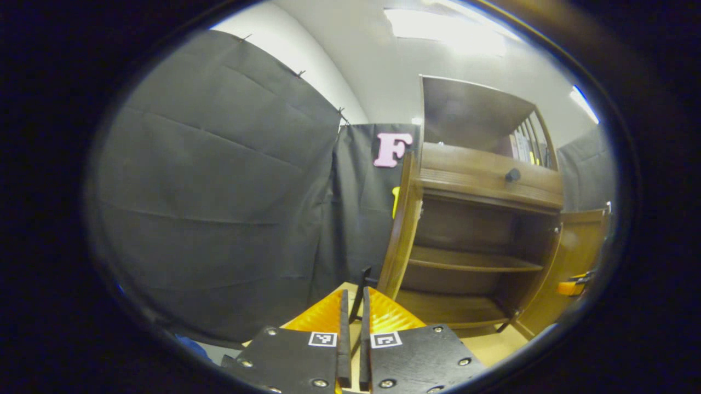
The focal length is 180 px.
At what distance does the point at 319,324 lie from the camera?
0.070 metres

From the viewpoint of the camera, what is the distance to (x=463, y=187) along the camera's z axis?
0.707 feet

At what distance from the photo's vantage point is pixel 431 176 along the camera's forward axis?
0.243 meters

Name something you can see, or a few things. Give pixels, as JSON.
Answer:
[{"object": "round dark knob", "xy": [511, 175]}, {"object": "double-door shoe cabinet", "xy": [482, 181]}, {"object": "thin black handle", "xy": [365, 279]}]
